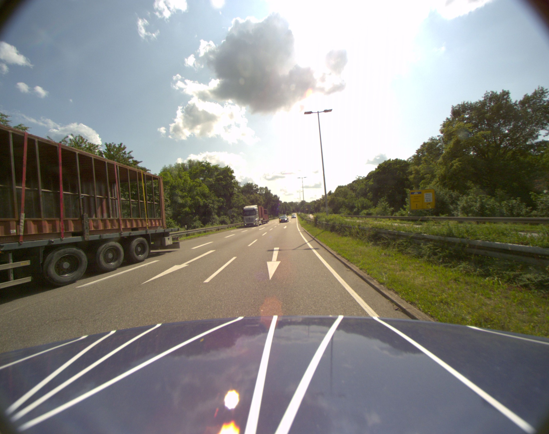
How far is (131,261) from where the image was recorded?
292 inches

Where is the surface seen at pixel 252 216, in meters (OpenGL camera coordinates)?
(-4.01, 0.10, -35.03)

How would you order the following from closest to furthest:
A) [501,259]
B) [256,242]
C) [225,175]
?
[501,259], [256,242], [225,175]

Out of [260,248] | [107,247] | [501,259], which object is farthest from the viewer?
[260,248]

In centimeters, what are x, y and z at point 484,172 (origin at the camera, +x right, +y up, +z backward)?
(2598, 542, -2385)

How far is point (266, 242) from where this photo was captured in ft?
41.5

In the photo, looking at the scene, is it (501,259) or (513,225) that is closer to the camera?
(501,259)

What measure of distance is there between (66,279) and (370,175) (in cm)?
7558

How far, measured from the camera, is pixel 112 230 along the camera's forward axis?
21.9ft

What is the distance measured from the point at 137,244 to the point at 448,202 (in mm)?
29981

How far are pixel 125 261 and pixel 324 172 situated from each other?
47.8ft

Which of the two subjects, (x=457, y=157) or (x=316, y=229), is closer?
(x=316, y=229)

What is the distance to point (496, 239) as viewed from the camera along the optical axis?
3865 millimetres

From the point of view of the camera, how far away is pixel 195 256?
9.13 meters

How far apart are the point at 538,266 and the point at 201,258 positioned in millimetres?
9153

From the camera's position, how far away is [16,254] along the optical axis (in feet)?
14.0

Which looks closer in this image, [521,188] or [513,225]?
[513,225]

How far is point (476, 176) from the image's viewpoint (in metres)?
25.2

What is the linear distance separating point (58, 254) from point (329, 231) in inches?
526

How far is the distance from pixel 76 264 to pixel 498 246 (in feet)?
32.7

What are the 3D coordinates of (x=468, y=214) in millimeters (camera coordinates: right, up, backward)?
(18176, 205, -18053)

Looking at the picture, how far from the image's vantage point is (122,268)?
7576 mm

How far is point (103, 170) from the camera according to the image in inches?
259
